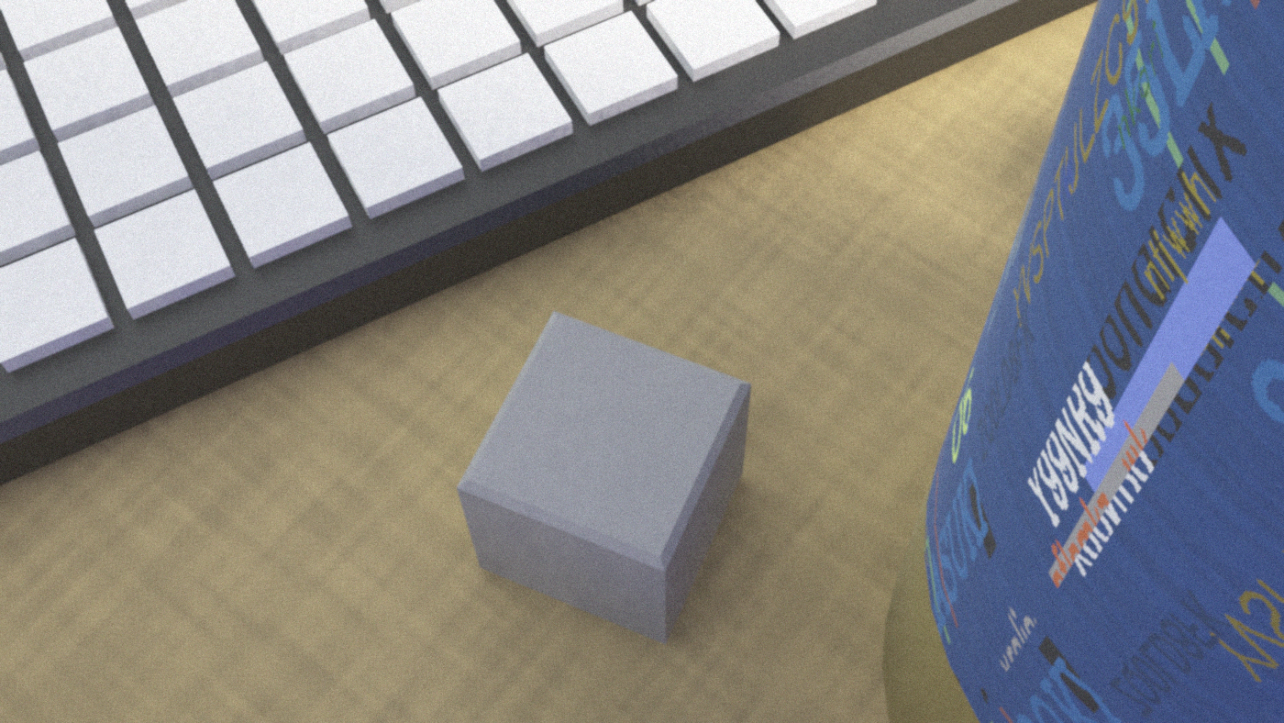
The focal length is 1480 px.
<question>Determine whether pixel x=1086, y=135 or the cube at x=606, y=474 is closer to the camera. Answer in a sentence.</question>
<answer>Pixel x=1086, y=135 is in front.</answer>
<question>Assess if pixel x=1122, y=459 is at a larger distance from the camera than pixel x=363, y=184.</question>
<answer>No.</answer>
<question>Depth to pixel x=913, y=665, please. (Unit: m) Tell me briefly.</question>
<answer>Somewhere near 0.181 metres.</answer>
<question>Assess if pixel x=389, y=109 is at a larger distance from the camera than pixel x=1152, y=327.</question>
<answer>Yes.</answer>
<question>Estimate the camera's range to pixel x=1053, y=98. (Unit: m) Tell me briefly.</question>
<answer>0.255 metres.</answer>
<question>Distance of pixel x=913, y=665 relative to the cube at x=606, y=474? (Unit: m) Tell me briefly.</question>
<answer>Close to 0.045 metres.</answer>
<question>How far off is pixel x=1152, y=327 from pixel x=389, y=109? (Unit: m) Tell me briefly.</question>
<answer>roughly 0.164 metres</answer>
